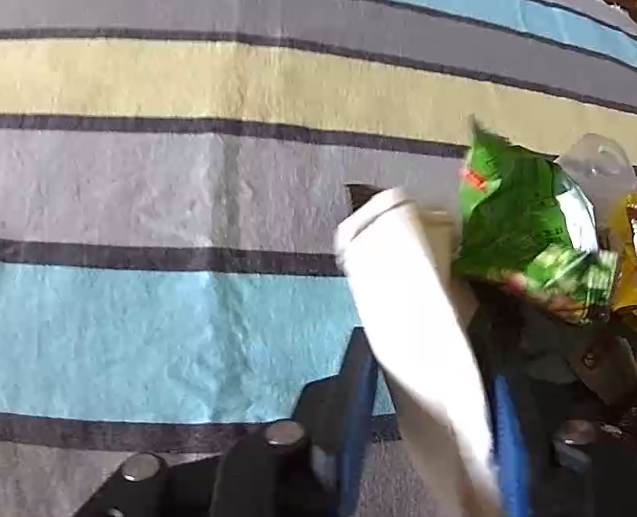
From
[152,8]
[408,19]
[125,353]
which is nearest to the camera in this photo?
[125,353]

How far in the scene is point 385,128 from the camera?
0.18m

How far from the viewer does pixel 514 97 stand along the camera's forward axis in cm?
21.3

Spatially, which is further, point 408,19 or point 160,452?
point 408,19

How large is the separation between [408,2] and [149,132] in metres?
0.16

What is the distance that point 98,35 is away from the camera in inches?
6.87

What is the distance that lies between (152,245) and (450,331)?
91 mm

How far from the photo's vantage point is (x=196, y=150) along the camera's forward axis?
15.9 cm

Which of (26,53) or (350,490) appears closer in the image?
(350,490)

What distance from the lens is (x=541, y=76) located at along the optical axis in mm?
229

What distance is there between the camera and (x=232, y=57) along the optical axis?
183mm

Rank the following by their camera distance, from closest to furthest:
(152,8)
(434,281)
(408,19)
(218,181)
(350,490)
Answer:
1. (350,490)
2. (434,281)
3. (218,181)
4. (152,8)
5. (408,19)

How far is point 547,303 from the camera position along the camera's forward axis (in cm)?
11.1

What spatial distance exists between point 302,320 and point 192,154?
0.222ft

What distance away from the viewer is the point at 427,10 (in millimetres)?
233

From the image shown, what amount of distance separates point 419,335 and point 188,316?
6.7 centimetres

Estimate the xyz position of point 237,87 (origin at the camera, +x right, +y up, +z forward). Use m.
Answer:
(-0.033, 0.064, 0.176)

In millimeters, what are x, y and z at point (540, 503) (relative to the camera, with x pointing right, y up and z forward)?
(32, -40, 63)

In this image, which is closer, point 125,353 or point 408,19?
point 125,353

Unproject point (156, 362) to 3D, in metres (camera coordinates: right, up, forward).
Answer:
(-0.045, -0.028, 0.125)

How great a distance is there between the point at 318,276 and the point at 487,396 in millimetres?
68

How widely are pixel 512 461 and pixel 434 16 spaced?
0.23m

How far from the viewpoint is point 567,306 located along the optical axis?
0.11 m
